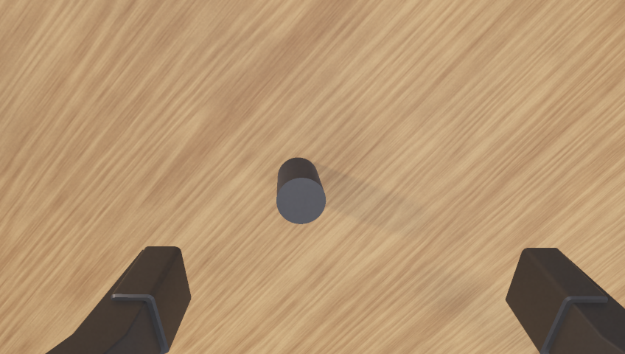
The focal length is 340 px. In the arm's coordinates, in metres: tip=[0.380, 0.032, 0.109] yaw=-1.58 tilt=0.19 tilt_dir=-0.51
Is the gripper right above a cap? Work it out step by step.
Cap: pixel (299, 192)
Going straight down, the gripper lands at: (323, 197)
Offset right in the picture ≈ -0.012 m
Offset up in the picture ≈ 0.014 m
Picture right, in the arm's axes = (cos(yaw), sin(yaw)) = (cos(-1.58), sin(-1.58)) = (-0.009, -1.000)
Picture up, in the arm's axes = (-sin(yaw), cos(yaw)) = (1.000, -0.009)
Move = offset right * picture right + offset up * picture up = -0.012 * (-0.009, -1.000) + 0.014 * (1.000, -0.009) = (0.014, 0.012) m
Target = tip + move = (0.380, 0.032) + (0.014, 0.012) = (0.394, 0.044) m
Distance to move = sqrt(0.014^2 + 0.012^2) = 0.018 m
Lined up (within 0.02 m)? 0.018 < 0.02, so yes
